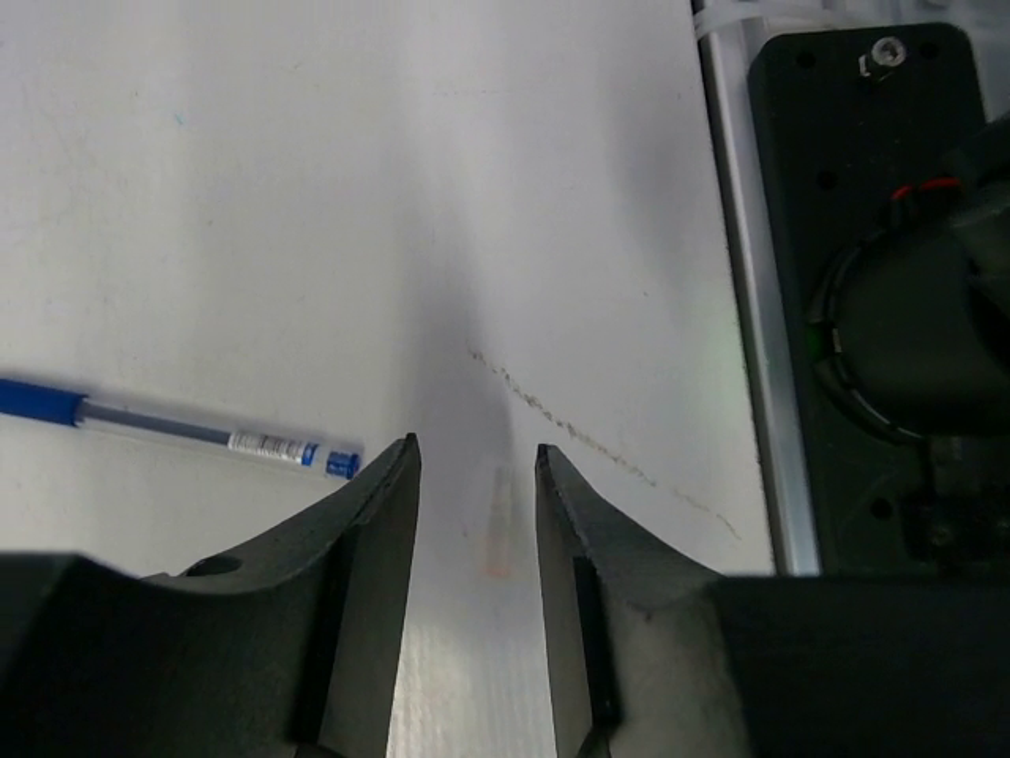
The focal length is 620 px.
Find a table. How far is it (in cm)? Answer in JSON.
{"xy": [316, 190], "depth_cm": 19.4}
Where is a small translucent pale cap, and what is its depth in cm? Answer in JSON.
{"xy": [497, 534], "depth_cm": 18.3}
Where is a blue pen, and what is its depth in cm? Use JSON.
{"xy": [190, 430], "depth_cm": 18.3}
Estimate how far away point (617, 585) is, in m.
0.070
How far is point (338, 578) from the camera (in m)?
0.075
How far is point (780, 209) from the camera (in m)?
0.189
